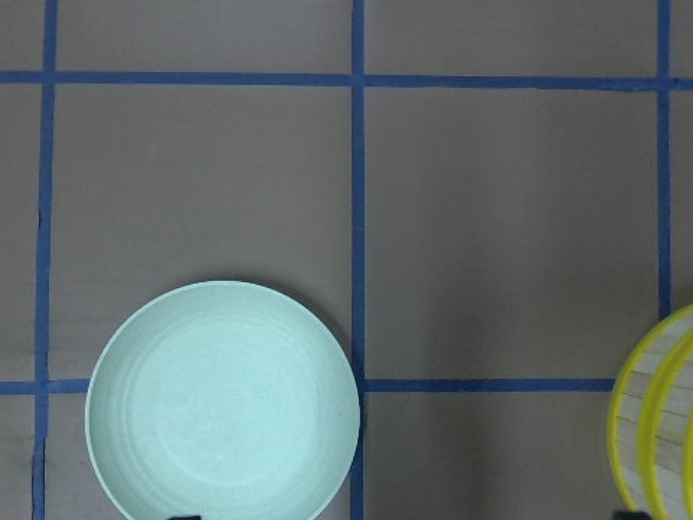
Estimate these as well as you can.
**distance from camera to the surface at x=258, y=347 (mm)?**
515 millimetres

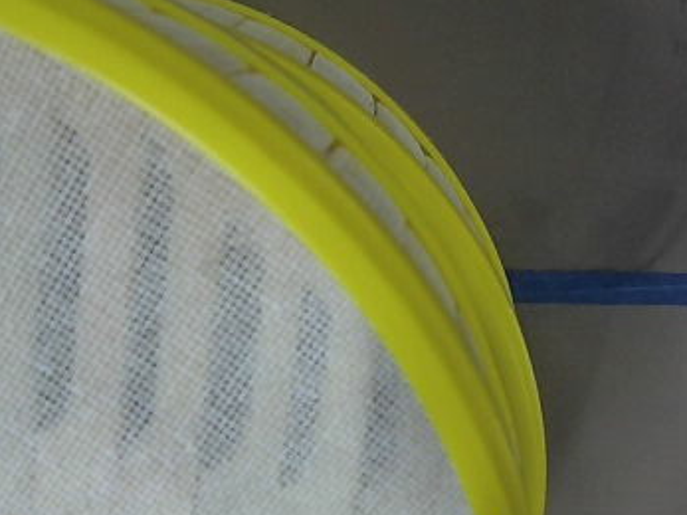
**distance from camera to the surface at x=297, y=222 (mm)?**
113 millimetres

